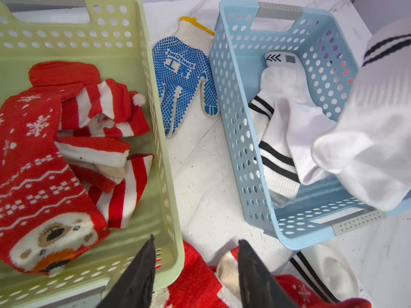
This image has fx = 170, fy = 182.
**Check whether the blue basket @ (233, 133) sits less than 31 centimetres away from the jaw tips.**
Yes.

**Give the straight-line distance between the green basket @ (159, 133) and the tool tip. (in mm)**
It's 107 millimetres.

